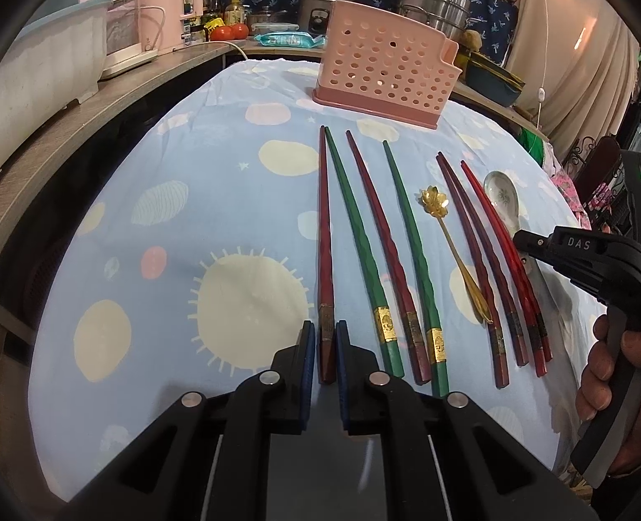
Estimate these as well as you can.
Check if the gold flower spoon at (453,251) is closer to camera than the pink perforated utensil holder at (386,63).
[A] No [B] Yes
[B] Yes
which one closer to camera, the point at (193,240) or the point at (431,372)?
[A] the point at (193,240) [B] the point at (431,372)
[B] the point at (431,372)
Give me the range from the camera to the point at (269,357).
[A] 11.4 cm [B] 18.7 cm [C] 30.7 cm [D] 6.9 cm
[A] 11.4 cm
Along the camera's depth axis, how much farther is the point at (495,313) than the point at (182,367)?
[A] 7.5 cm [B] 2.0 cm [C] 3.9 cm
[C] 3.9 cm
